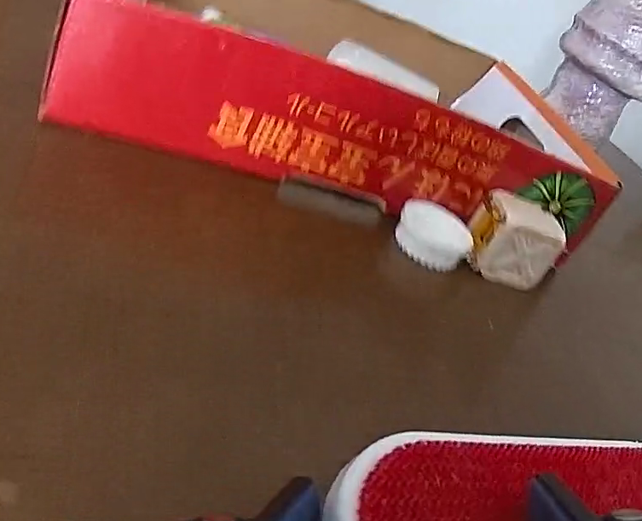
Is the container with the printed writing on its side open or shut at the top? Open at the top
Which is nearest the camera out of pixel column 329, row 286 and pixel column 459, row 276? Pixel column 329, row 286
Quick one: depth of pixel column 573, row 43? 0.716 meters
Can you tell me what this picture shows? An open red box with orange writing sits on a brown tabletop with a small white cap-like object and a beige block-like object beside it, and a red-surfaced item with a white rim is in the foreground.
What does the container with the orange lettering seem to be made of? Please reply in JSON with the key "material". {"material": "cardboard"}
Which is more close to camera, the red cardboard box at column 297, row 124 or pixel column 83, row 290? Pixel column 83, row 290
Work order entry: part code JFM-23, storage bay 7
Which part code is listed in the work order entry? JFM-23
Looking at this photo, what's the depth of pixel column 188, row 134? 0.306 meters
